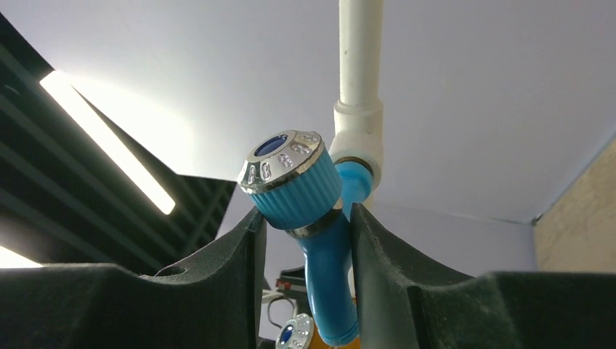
What is the distance that the fingertips are from the white fitting @ column 358, row 108?
[A] 1.9 cm
[B] 8.7 cm
[C] 0.9 cm
[D] 4.1 cm
=> [B] 8.7 cm
